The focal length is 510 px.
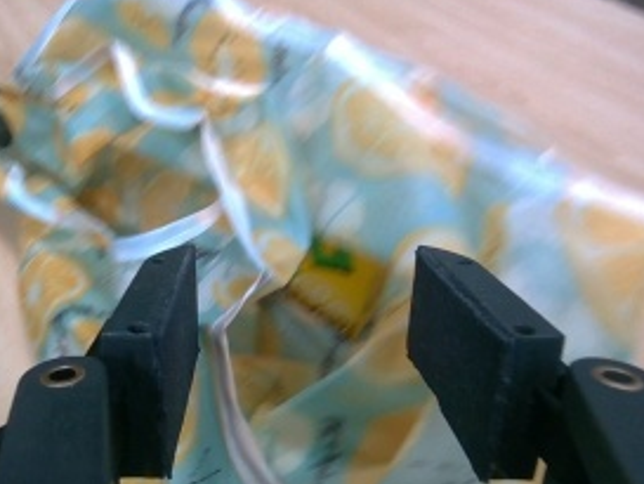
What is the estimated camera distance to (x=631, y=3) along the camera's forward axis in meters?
1.420

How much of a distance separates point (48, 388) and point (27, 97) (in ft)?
0.836

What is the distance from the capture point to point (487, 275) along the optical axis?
0.094m

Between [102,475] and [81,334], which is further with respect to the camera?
[81,334]

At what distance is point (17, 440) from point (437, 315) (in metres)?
0.068

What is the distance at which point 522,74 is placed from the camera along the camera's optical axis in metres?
0.416

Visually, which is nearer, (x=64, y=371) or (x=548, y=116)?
(x=64, y=371)

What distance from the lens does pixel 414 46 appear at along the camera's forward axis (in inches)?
17.06

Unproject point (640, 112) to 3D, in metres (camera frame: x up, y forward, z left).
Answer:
(0.092, 0.395, -0.225)

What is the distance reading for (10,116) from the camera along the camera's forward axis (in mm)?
260

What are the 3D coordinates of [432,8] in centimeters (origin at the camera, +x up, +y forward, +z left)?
(20.8, 47.3, -9.7)

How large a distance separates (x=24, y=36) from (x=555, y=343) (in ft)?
1.572

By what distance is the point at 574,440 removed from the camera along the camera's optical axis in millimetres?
68

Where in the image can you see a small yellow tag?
[340, 282]

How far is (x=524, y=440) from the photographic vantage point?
0.253ft

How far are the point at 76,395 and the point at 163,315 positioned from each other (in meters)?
0.019

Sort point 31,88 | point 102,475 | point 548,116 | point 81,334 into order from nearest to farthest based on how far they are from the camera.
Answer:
point 102,475 < point 81,334 < point 31,88 < point 548,116

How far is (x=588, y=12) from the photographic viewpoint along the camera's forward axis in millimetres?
480
